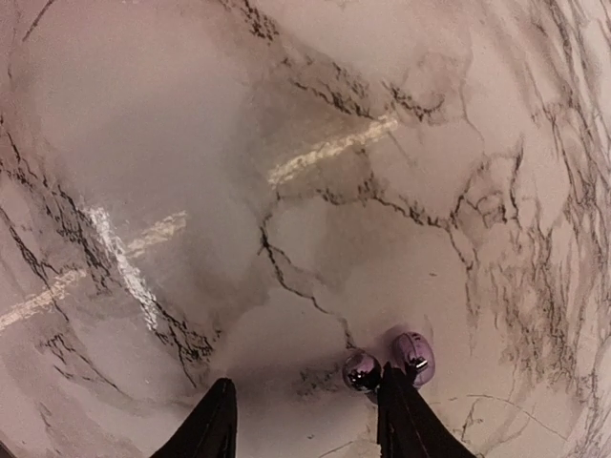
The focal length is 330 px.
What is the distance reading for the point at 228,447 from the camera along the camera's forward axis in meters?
0.08

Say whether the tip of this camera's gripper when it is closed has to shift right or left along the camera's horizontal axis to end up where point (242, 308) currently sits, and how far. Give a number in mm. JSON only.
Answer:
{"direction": "left", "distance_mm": 17}

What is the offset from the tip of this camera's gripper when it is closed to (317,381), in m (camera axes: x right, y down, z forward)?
(0.005, 0.000, 0.008)

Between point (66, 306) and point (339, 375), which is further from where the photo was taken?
point (339, 375)

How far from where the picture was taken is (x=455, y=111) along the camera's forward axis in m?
0.09

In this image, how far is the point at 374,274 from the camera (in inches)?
3.87

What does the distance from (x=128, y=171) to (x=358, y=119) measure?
65 mm

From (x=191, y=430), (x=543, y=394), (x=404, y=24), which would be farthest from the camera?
(x=543, y=394)

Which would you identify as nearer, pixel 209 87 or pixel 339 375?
pixel 209 87

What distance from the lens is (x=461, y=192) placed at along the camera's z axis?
0.10 metres

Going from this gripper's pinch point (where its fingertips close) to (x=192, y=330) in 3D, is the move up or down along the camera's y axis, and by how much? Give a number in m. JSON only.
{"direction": "up", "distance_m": 0.021}

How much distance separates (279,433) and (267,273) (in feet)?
0.21

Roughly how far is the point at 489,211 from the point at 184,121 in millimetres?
102

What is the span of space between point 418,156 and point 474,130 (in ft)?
0.08

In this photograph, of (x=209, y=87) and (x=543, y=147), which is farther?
(x=543, y=147)

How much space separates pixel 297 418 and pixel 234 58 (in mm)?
116

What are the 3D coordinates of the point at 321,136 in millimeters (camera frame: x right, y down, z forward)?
(6, -25, 88)

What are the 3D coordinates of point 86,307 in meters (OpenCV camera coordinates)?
(-0.063, 0.024, 0.083)

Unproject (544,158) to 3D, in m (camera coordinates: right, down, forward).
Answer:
(0.100, -0.027, 0.106)

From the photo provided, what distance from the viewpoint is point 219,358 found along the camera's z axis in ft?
0.31

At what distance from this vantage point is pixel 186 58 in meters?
0.08

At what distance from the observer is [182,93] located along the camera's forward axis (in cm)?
7.9

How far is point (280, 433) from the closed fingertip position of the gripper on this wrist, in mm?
26

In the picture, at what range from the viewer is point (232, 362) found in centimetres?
9.5

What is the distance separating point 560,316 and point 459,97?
0.398 ft

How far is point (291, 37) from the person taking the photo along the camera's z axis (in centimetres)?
8.1

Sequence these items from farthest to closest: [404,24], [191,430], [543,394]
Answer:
[543,394]
[404,24]
[191,430]
